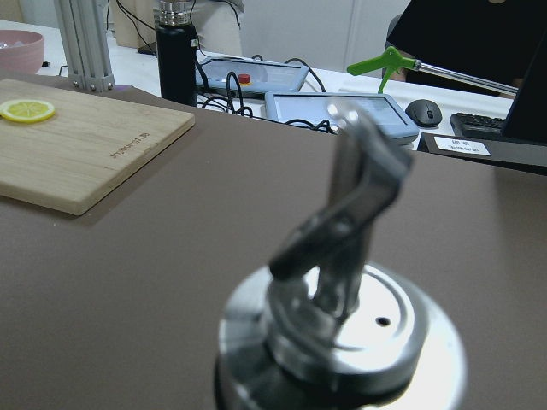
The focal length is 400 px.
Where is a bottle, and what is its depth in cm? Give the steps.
Location: (175, 32)
Endpoints: (157, 53), (195, 53)
Size in the image = 195 − 157 = 38 px
Actual size ≈ 6.9 cm
Distance from the camera = focal length × actual size ÷ size in the image = 400 × 6.9 ÷ 38 = 72.6 cm
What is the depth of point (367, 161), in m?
0.152
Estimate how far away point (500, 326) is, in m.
0.295
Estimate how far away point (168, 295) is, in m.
0.300
